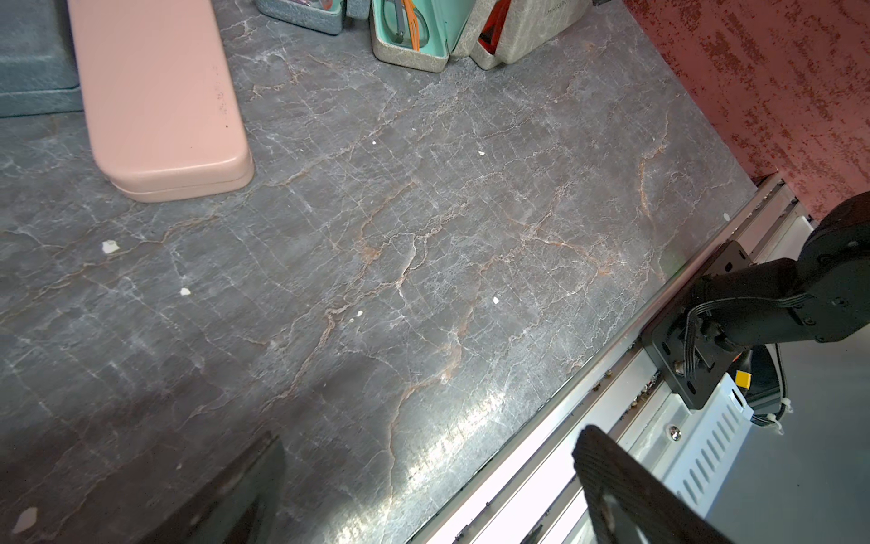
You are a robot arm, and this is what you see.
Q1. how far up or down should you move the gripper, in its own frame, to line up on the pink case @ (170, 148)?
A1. up by 6.9 cm

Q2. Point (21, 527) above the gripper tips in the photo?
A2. no

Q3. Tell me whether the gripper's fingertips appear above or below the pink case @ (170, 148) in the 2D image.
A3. below

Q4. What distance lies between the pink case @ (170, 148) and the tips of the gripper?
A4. 18.9 cm

